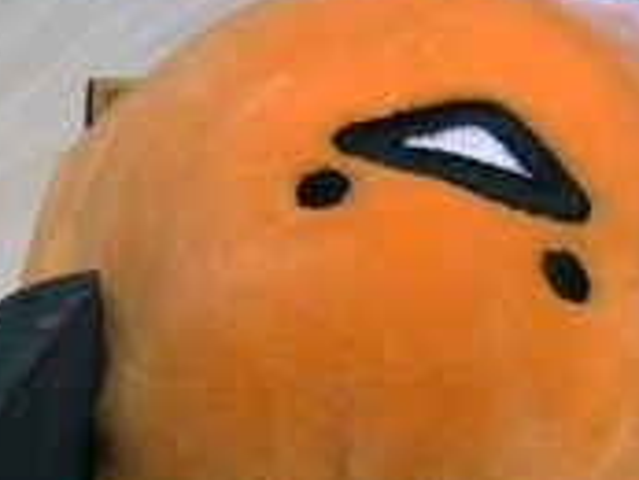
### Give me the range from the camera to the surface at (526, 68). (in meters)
It's 0.091 m away.

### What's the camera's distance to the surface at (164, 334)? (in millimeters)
78 mm from the camera.

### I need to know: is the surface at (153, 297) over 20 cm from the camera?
nope

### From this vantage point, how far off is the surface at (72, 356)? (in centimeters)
It's 7.8 cm away.

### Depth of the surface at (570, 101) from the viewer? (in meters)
Maybe 0.090 m.

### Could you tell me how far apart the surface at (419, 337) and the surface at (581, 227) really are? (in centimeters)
The distance is about 2.3 cm.

